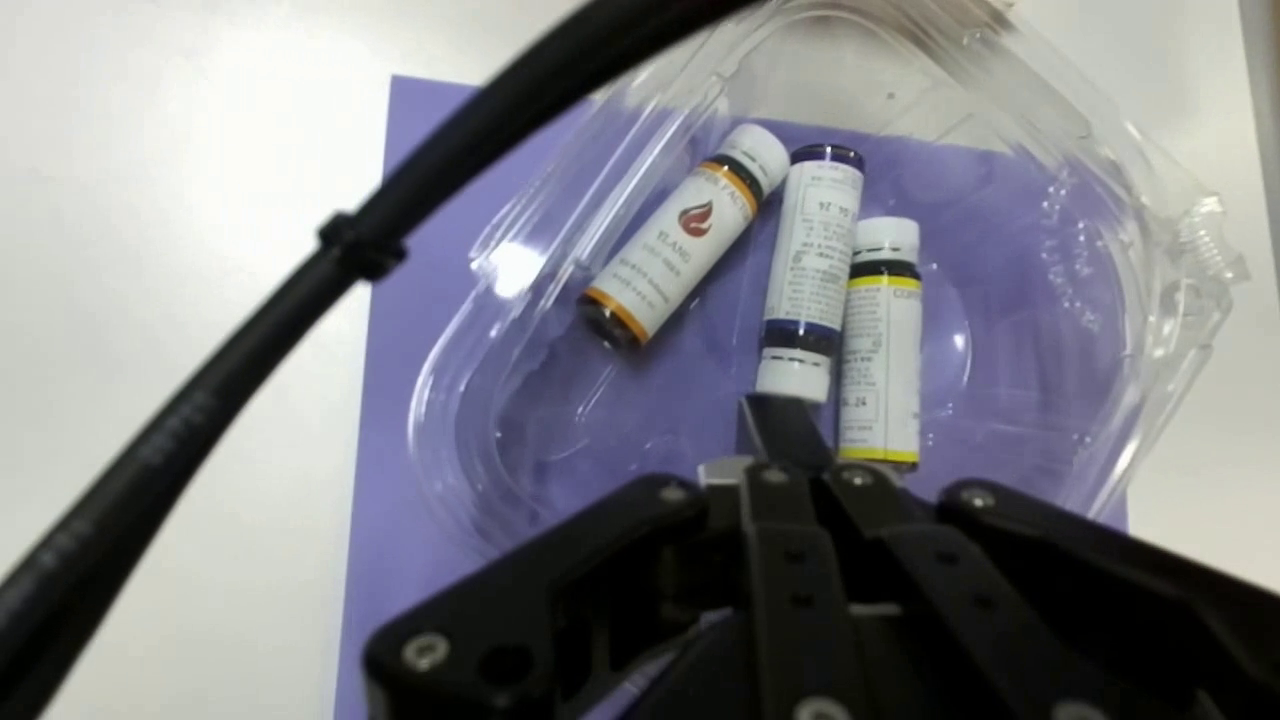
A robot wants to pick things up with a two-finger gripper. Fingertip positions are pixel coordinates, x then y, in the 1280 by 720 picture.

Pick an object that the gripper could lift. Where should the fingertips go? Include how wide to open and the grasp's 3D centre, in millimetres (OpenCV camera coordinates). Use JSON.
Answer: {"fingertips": [[775, 412], [873, 166]], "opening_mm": 90, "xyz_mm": [59, -25, 239]}

